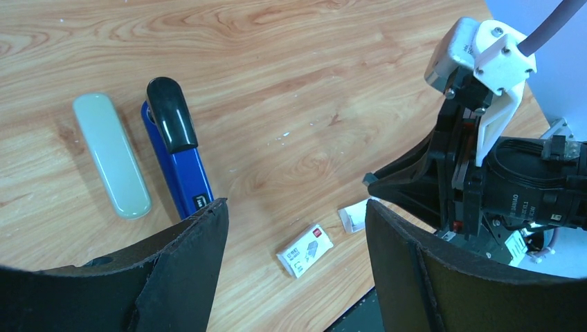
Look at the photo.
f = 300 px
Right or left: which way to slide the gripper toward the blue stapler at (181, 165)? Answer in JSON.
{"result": "left"}
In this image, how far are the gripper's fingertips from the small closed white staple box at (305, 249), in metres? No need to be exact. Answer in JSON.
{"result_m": 0.18}
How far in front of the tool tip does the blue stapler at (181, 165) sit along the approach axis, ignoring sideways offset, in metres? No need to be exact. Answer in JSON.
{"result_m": 0.08}
